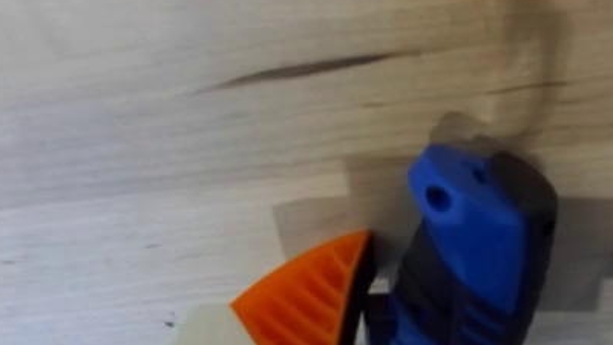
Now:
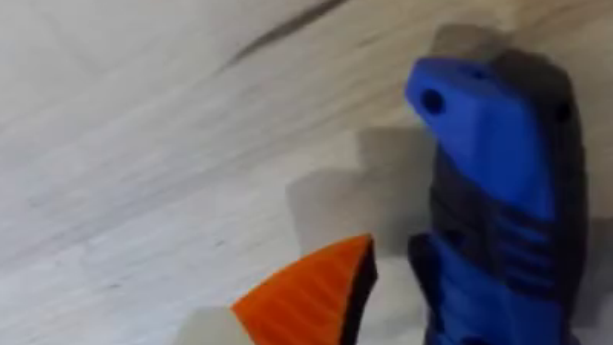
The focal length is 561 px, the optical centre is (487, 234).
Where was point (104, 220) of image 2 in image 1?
[21, 196]
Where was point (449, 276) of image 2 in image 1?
[400, 342]
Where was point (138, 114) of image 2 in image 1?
[100, 105]
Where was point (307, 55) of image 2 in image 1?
[306, 100]
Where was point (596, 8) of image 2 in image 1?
[589, 134]
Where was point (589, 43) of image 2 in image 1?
[573, 160]
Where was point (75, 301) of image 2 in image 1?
out of view
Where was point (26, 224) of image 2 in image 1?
out of view
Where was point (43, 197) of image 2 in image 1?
out of view
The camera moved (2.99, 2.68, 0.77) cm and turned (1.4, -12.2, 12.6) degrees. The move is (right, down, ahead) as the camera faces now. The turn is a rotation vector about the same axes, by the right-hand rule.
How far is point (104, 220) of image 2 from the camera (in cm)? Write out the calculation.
In image 1: (21, 196)
Lens distortion: small
Without the rotation = (21, 196) rotated by (-1.4, 12.2, -12.6) degrees = (198, 291)
Parallax in x = 198 − 104 = 94 px
Pixels from centre = 198 − 487 = -289 px
Depth = (focal length × move right − pixels from centre × move ahead) / parallax = (561 × 2.99 − (-289) × 0.77) / 94 = (1677.39 − (-222.53)) / 94 = 1899.92 / 94 = 20.2 cm
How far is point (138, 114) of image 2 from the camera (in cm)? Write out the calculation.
In image 1: (100, 105)
Lens distortion: small
Without the rotation = (100, 105) rotated by (-1.4, 12.2, -12.6) degrees = (242, 198)
Parallax in x = 242 − 138 = 104 px
Pixels from centre = 242 − 487 = -245 px
Depth = (focal length × move right − pixels from centre × move ahead) / parallax = (561 × 2.99 − (-245) × 0.77) / 104 = (1677.39 − (-188.65)) / 104 = 1866.04 / 104 = 17.9 cm
